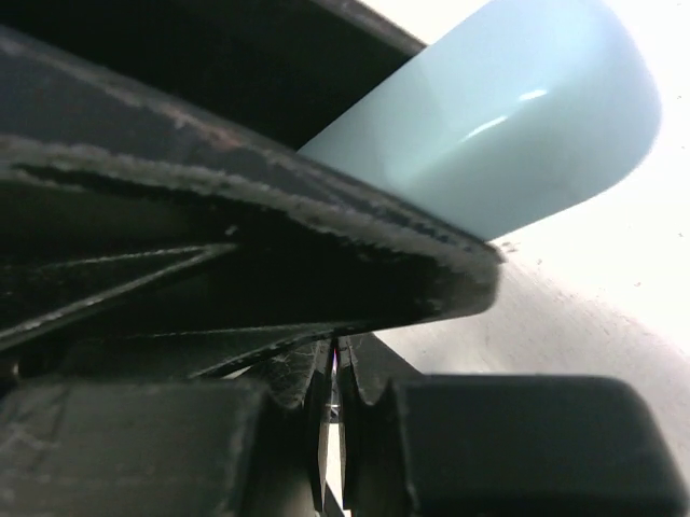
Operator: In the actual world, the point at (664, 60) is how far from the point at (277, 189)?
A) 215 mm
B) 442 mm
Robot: A
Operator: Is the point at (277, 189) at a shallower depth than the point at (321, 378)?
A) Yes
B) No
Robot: A
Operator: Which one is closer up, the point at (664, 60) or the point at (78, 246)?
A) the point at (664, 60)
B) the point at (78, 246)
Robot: B
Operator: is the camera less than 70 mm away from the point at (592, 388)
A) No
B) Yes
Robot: B
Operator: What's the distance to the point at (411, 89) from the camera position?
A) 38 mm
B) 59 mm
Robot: B
